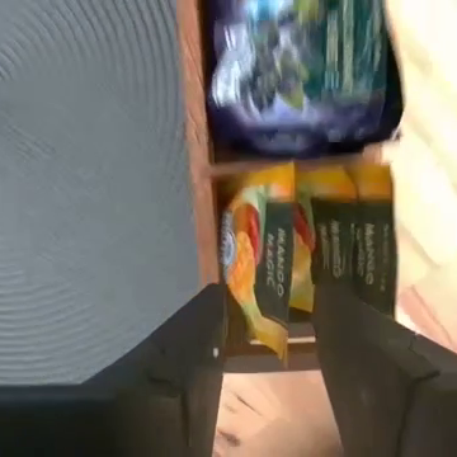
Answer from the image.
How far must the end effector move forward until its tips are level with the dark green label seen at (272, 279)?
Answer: 1.3 inches
